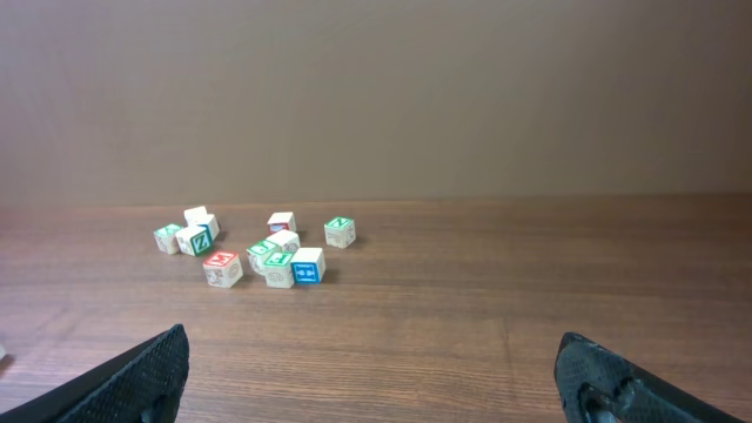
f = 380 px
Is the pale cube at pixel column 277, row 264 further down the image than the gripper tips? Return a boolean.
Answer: False
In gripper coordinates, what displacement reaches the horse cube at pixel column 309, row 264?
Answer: Left by 0.072 m; down by 0.162 m; forward by 0.293 m
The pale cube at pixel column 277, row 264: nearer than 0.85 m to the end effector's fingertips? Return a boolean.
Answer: True
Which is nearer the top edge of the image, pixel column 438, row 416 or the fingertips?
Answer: The fingertips
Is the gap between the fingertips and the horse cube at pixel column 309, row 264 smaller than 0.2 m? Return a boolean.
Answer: False
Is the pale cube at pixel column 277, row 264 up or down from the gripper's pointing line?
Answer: Down
